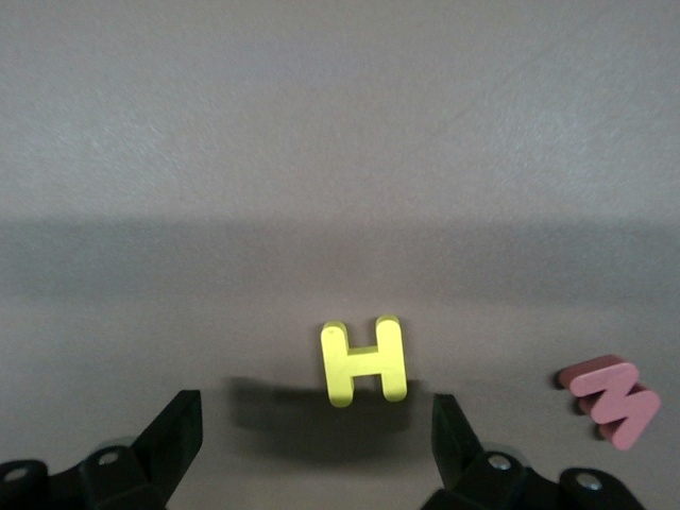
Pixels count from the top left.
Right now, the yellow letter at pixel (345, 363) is 2.9 centimeters from the gripper tips.
